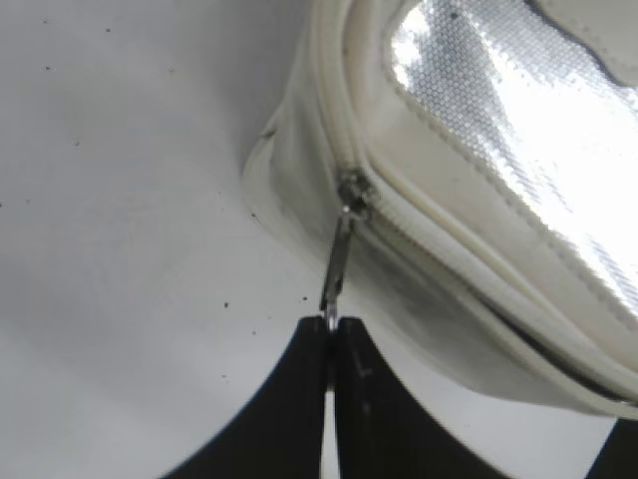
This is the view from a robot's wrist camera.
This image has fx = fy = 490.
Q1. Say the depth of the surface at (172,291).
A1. 8.5 inches

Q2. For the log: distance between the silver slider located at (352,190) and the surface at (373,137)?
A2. 0.4 inches

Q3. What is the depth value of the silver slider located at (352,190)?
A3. 3.8 inches

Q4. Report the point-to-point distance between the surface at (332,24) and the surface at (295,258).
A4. 5.8 inches

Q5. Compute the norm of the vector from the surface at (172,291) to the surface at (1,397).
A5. 3.0 inches

